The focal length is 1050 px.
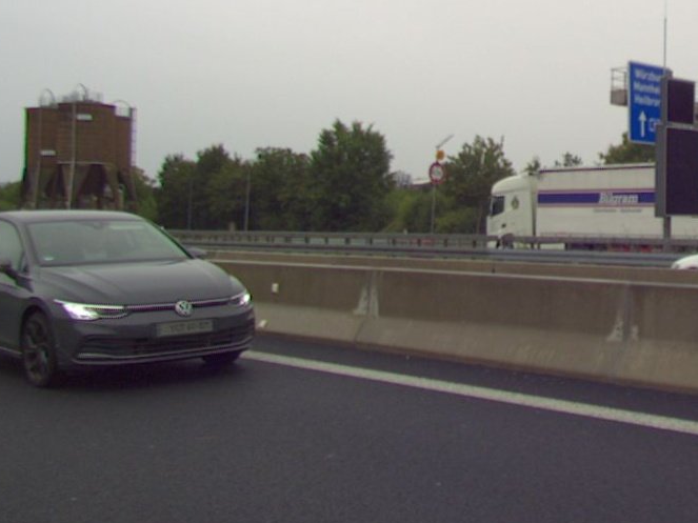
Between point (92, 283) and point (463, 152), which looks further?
point (463, 152)

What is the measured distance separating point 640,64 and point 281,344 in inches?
1422

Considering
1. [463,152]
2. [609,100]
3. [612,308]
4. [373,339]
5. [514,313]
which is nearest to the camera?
[612,308]

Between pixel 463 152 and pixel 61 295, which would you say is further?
pixel 463 152

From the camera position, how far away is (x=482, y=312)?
9750 millimetres

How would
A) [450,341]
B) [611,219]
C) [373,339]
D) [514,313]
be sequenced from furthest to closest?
[611,219]
[373,339]
[450,341]
[514,313]

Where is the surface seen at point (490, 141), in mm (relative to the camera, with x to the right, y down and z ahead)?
(10431, -8599, 77531)

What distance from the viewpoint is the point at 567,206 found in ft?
135

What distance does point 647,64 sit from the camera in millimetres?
44362

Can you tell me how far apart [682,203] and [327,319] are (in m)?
18.5

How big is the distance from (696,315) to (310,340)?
5009 mm

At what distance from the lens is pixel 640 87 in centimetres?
4437

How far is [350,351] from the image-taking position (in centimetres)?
1099

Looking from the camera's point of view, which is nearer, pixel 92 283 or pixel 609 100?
pixel 92 283

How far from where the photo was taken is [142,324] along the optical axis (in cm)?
1055

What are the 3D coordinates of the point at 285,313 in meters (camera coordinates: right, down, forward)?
(-0.64, 0.56, 12.40)

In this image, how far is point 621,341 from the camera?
27.6 feet

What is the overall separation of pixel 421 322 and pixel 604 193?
30.6 m

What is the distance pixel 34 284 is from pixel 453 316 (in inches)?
148

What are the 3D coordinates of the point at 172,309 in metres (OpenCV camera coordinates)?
(-1.60, 0.43, 10.74)

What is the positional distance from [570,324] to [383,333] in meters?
2.48

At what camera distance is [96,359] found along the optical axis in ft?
34.3

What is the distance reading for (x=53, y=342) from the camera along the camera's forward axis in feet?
33.8
